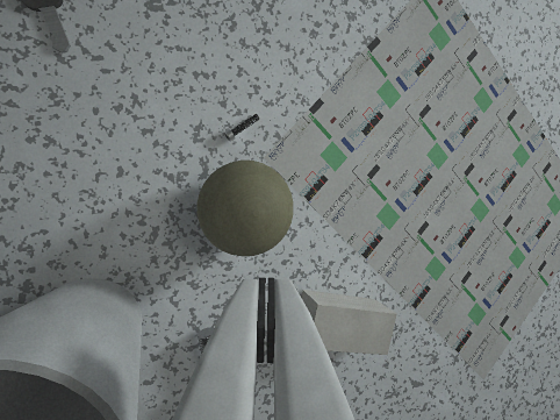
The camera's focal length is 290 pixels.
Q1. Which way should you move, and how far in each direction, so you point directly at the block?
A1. 5.7 centimeters right, then 9.5 centimeters down.

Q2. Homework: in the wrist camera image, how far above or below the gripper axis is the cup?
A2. 8.9 centimeters down.

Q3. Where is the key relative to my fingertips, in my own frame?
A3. 12.4 centimeters left, then 9.8 centimeters up, then 12.0 centimeters forward.

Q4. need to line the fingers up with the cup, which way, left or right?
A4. Left.

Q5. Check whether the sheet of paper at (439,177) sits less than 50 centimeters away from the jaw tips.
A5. Yes.

